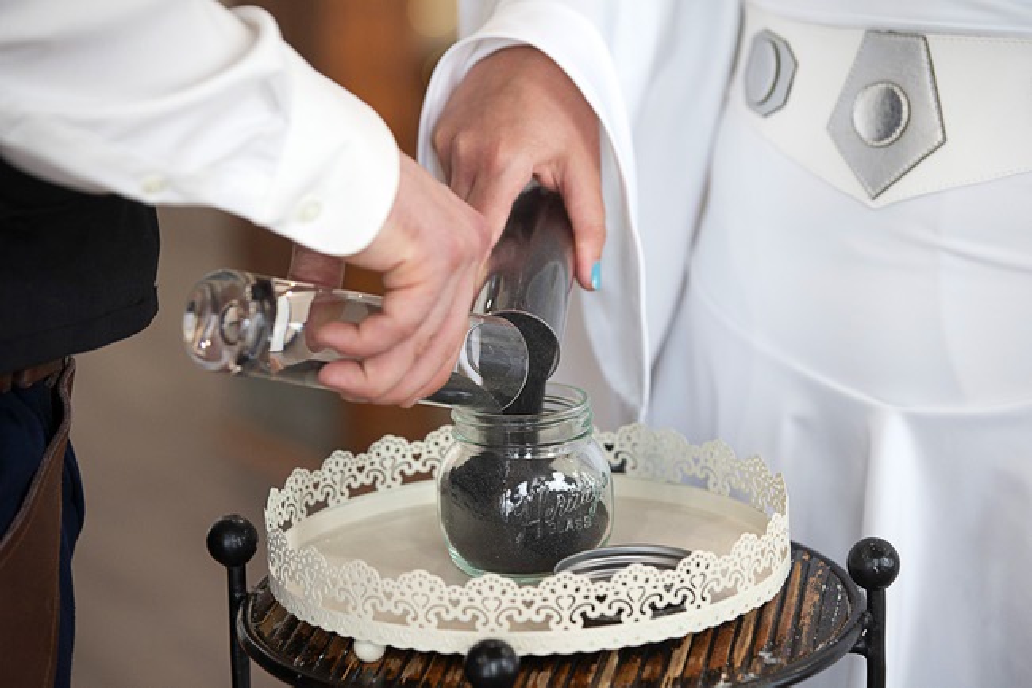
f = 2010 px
which one is more distant the point at 154,97 or the point at 30,426
the point at 30,426
In terms of distance from the camera, does the point at 767,282 exceed the clear glass vial at 288,353? (yes/no)
yes
Tell me the distance from the viewpoint to the white lace tray.
108.2 cm
i need the depth for the glass mason jar
114.3 cm
Tell me the distance between the clear glass vial at 288,353 and the point at 154,97.
15.7 cm
The glass mason jar at 524,488 is how far from the point at 30,426?
28.2 cm
Give the depth of the point at 329,223 relative to the camera.
102.2 cm
